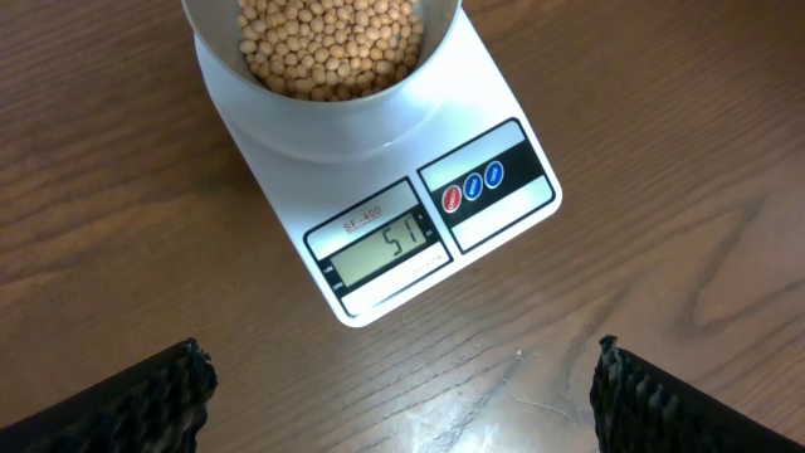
Tell me whether the beans located at (330,45) is left or right of the end effector.
(1) left
(2) right
-> (1) left
Across and up/down, how far is the bowl located at (320,107) from where the TCP is pointing?
(1) 1.5 inches to the left and 1.6 inches up
(2) 1.5 inches to the right and 1.6 inches up
(3) 1.5 inches to the right and 1.6 inches down
(4) 1.5 inches to the left and 1.6 inches down
-> (1) 1.5 inches to the left and 1.6 inches up
Please report the up or down distance, in the wrist camera image, between the gripper's pointing line and the beans located at (330,45).
(1) 2.5 inches down
(2) 2.5 inches up
-> (2) 2.5 inches up
Distance the end effector must still advance to draw even with the scale located at (415,233)?
(1) 5.4 inches
(2) 3.6 inches
-> (1) 5.4 inches
